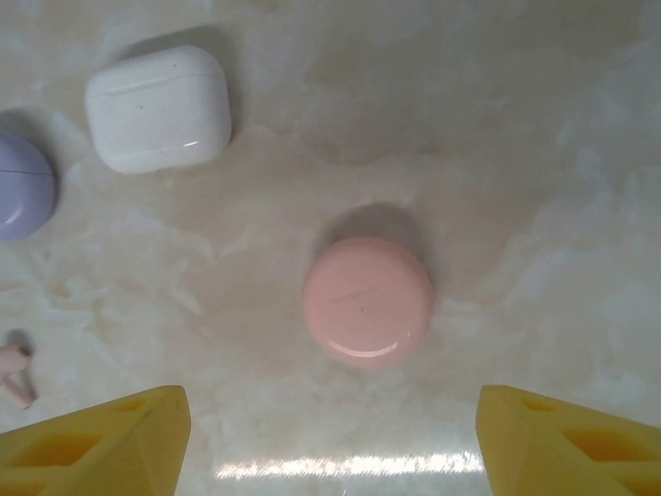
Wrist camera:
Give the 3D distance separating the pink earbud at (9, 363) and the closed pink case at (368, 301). 18.1 cm
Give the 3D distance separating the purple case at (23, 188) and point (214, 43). 10.3 cm
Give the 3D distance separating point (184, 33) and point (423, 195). 12.2 cm
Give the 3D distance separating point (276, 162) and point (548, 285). 11.6 cm
